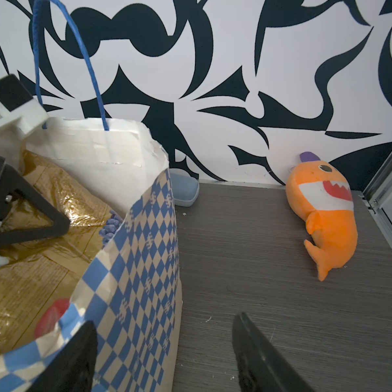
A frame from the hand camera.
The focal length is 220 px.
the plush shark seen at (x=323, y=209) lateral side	right
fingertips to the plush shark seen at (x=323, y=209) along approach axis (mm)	283
